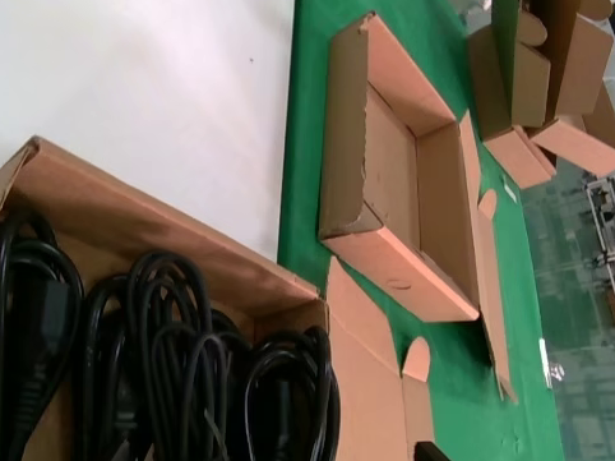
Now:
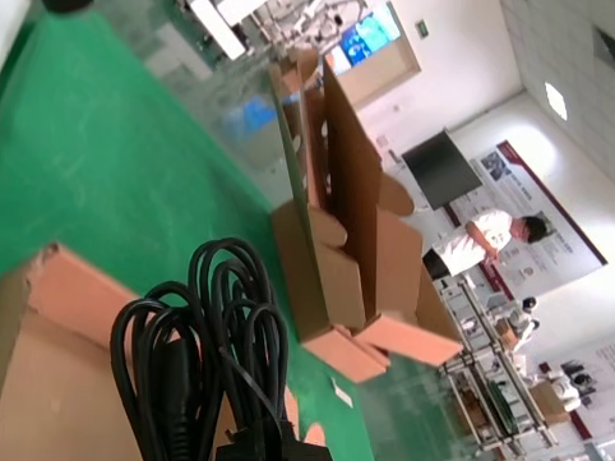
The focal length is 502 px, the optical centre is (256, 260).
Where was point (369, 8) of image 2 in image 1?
out of view
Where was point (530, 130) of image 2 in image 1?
out of view
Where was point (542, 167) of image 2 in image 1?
out of view
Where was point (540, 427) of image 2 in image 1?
out of view
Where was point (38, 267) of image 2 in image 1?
[366, 23]
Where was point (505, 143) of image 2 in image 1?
out of view
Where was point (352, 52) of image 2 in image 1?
out of view
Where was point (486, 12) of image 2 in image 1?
out of view
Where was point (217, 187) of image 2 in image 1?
[430, 10]
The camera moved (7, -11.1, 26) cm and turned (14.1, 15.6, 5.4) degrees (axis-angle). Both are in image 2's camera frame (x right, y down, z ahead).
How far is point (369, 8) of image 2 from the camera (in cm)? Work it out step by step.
In image 1: out of view, so can't triangulate
Depth ≈ 495.1 cm
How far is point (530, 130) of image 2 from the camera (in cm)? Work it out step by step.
In image 1: out of view, so can't triangulate
Depth ≈ 556.1 cm
